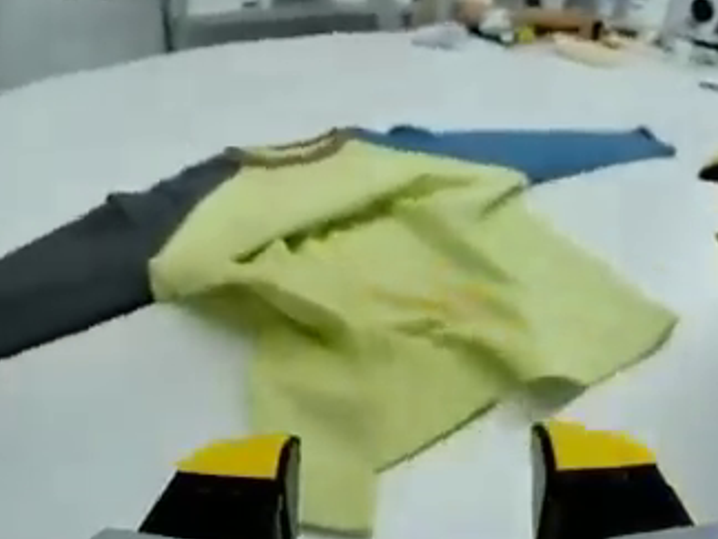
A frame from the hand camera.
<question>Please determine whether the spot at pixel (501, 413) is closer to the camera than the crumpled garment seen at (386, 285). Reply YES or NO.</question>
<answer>YES.</answer>
